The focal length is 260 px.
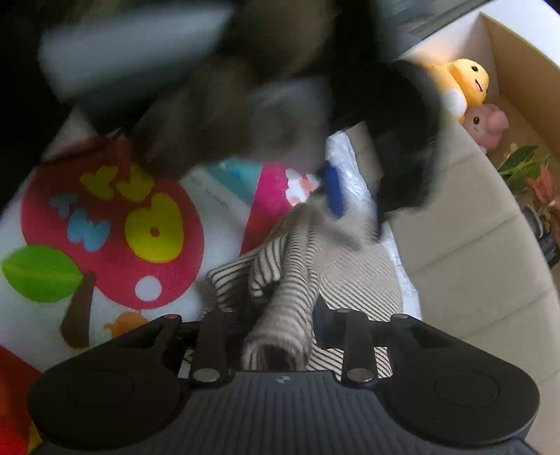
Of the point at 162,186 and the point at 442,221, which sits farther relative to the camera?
the point at 442,221

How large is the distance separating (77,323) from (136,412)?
7.0 centimetres

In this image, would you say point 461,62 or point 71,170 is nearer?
point 71,170

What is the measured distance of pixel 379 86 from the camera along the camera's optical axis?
9.3cm

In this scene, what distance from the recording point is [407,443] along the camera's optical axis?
1.31 inches

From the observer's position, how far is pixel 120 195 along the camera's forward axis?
0.126m

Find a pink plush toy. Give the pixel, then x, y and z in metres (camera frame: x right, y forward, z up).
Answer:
(487,123), at (0.872, 0.773, 0.484)

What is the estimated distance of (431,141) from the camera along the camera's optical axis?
89 millimetres

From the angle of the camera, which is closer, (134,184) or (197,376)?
(197,376)

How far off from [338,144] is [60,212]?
0.612m

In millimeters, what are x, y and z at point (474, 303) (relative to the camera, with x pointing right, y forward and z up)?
(385, 406, -134)

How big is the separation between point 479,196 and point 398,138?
1.684 feet

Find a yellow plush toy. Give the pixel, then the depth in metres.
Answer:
[469,77], 0.645 metres

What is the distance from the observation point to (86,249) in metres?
0.099

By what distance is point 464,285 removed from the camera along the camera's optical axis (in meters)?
0.429

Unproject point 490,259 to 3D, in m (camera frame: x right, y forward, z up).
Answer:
(0.423, 0.405, -0.047)

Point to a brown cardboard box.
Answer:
[508,46]

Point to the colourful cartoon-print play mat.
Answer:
[105,238]

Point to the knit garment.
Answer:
[298,280]

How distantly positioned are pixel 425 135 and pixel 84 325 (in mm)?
164

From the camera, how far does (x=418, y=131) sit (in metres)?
0.091

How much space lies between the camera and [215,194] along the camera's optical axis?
18.8 centimetres
